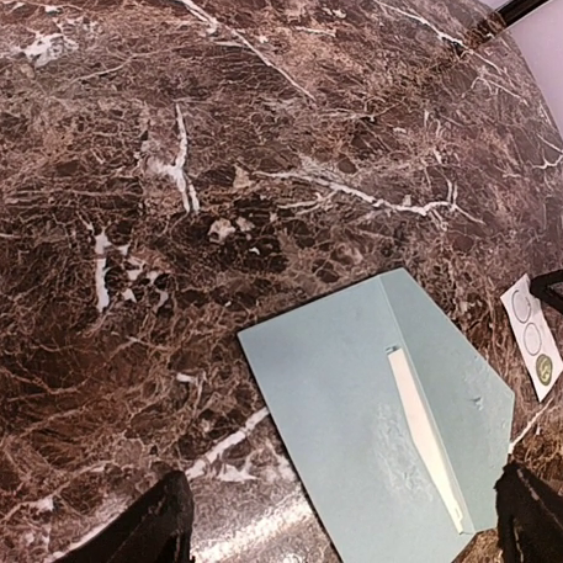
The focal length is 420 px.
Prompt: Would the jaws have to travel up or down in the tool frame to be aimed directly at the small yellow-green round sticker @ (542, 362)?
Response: down

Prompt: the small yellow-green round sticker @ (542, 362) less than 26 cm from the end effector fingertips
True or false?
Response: false

